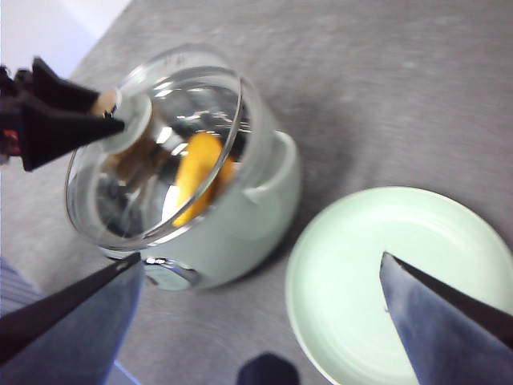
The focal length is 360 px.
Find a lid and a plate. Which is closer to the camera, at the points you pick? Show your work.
Lid: pixel (148, 180), depth ≈ 47.0 cm
Plate: pixel (342, 325), depth ≈ 35.3 cm
Depths: 35.3 < 47.0
Answer: plate
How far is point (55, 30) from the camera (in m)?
0.937
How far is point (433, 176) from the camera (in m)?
0.393
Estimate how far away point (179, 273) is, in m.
0.357
